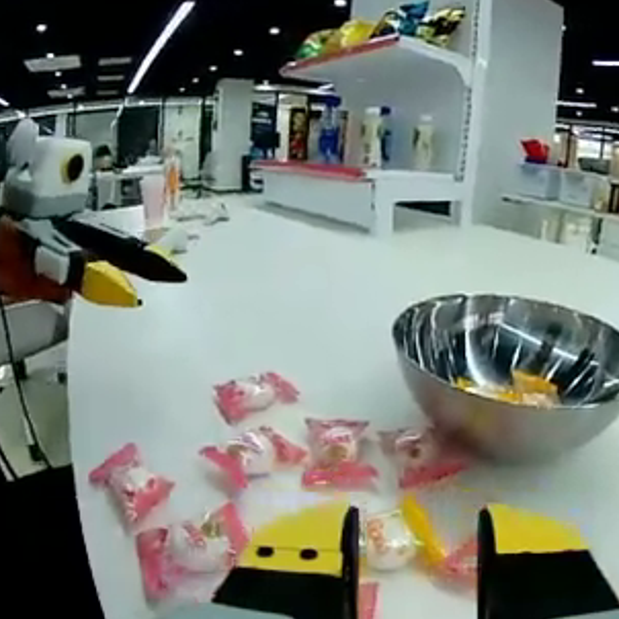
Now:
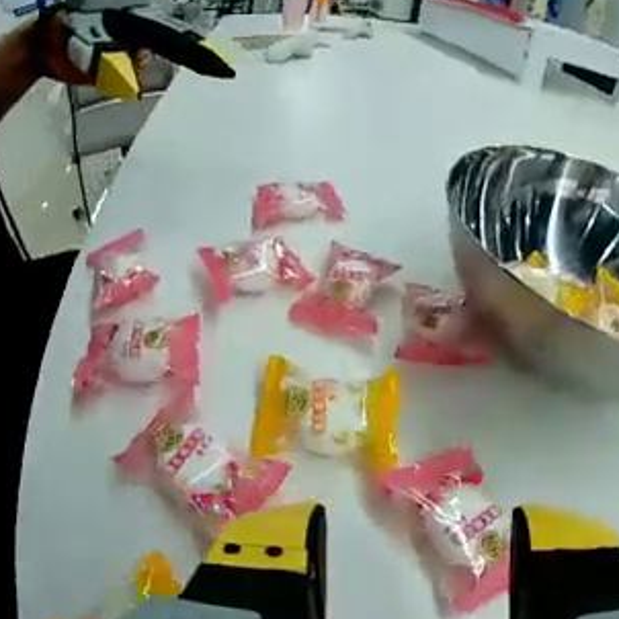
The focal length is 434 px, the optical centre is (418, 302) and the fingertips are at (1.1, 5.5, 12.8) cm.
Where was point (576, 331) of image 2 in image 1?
[525, 413]
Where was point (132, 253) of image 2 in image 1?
[137, 465]
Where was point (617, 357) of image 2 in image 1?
[559, 419]
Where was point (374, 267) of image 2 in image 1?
[352, 428]
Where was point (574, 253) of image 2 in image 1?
[490, 367]
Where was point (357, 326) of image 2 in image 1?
[361, 475]
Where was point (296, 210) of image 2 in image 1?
[258, 400]
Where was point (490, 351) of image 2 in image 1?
[465, 457]
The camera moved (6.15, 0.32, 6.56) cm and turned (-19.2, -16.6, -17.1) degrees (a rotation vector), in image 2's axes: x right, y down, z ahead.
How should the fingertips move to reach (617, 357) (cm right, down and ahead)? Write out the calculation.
Match in image 1: (559, 419)
Lens distortion: too large to triangulate
Estimated depth ≈ 15.9 cm
Right of the camera ≈ 8.0 cm
Down from the camera ≈ 2.2 cm
Offset = (right, down, depth) - fingertips = (8.0, 2.2, 15.9) - (1.1, 5.5, 12.8) = (6.9, -3.3, 3.1) cm
Would closing now pinch that exact spot? no
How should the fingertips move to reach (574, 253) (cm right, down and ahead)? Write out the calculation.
Match in image 1: (490, 367)
Lens distortion: too large to triangulate
Estimated depth ≈ 28.6 cm
Right of the camera ≈ 10.9 cm
Down from the camera ≈ -3.4 cm
Offset = (right, down, depth) - fingertips = (10.9, -3.4, 28.6) - (1.1, 5.5, 12.8) = (9.8, -8.9, 15.8) cm
Would closing now pinch that exact spot? no
